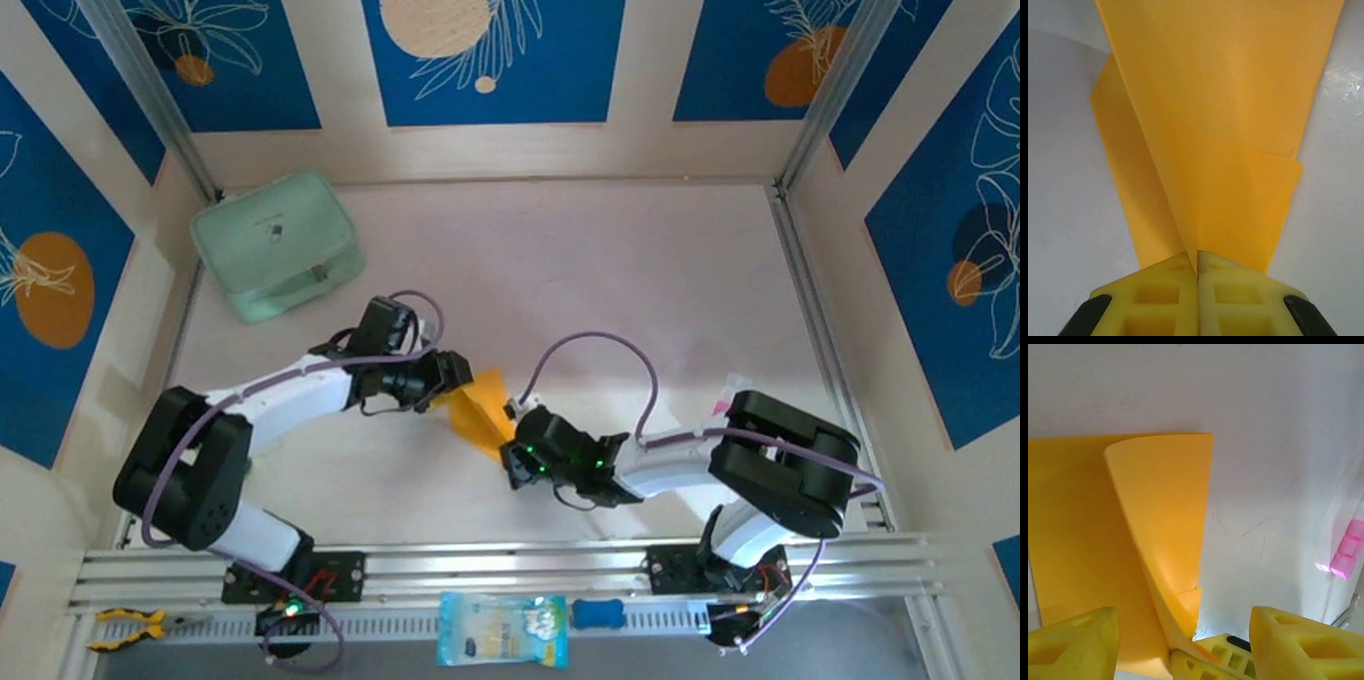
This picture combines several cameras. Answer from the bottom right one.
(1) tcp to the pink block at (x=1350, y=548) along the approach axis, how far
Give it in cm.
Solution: Approx. 27.7 cm
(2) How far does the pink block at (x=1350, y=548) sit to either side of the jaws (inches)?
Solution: 9.5 in right
